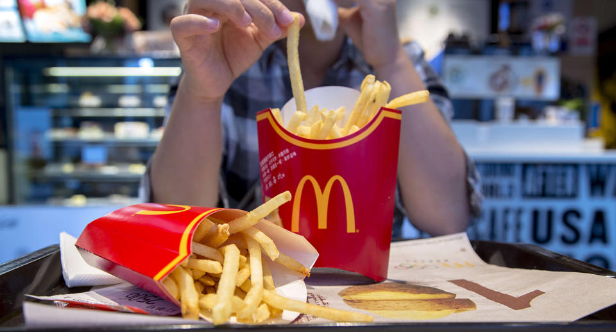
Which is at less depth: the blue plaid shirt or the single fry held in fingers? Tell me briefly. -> Should be the single fry held in fingers.
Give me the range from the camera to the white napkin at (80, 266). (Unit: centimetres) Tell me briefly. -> 34.3 centimeters or so.
